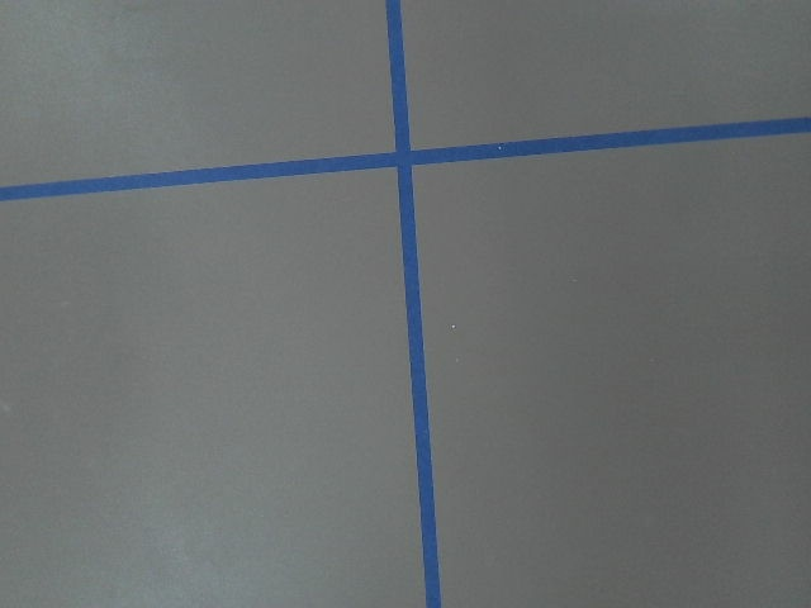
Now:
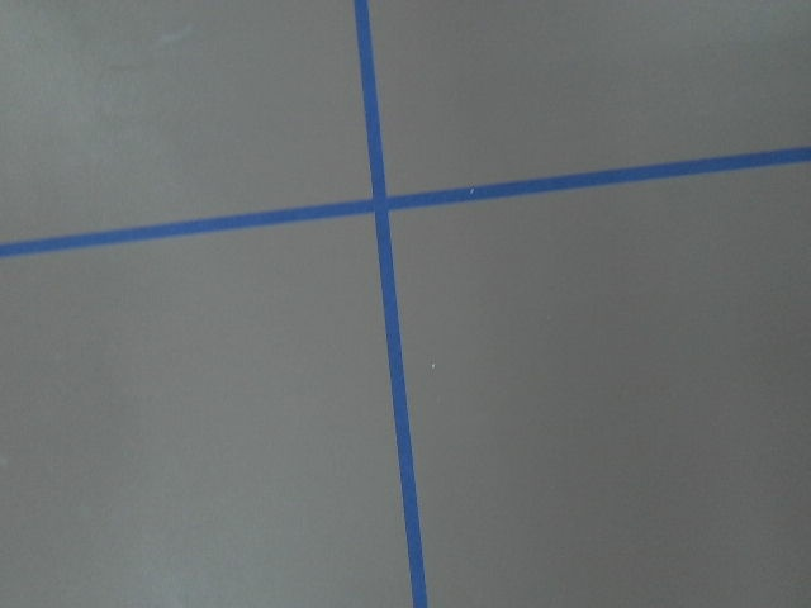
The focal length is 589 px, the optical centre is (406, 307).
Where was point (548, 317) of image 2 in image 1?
[573, 282]
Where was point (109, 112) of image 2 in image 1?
[122, 52]
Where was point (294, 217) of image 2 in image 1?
[313, 169]
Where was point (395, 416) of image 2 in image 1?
[412, 378]
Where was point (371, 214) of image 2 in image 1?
[394, 169]
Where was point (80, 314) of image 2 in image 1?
[88, 264]
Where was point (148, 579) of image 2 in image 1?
[154, 536]
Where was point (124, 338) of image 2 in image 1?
[134, 290]
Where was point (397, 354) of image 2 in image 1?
[415, 315]
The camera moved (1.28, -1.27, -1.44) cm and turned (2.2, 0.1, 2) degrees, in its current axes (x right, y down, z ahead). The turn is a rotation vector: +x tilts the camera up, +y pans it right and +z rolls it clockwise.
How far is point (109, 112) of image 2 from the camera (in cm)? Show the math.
Match in image 1: (122, 52)
Lens distortion: small
Corrected for the turn = (122, 52) rotated by (-2.2, -0.1, -2) degrees = (117, 88)
Parallax in y = 88 - 112 = -24 px
Pixels from centre = 88 - 307 = -219 px
Depth = (focal length · move down - pixels from centre · move ahead) / parallax = (589 · (-1.27) - (-219) · (-1.44)) / (-24) = (-748.03 - 315.36) / (-24) = -1063.39 / (-24) = 44.3 cm
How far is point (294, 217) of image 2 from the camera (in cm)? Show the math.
Match in image 1: (313, 169)
Lens distortion: small
Corrected for the turn = (313, 169) rotated by (-2.2, -0.1, -2) degrees = (308, 196)
Parallax in y = 196 - 217 = -21 px
Pixels from centre = 196 - 307 = -111 px
Depth = (focal length · move down - pixels from centre · move ahead) / parallax = (589 · (-1.27) - (-111) · (-1.44)) / (-21) = (-748.03 - 159.84) / (-21) = -907.87 / (-21) = 43.2 cm
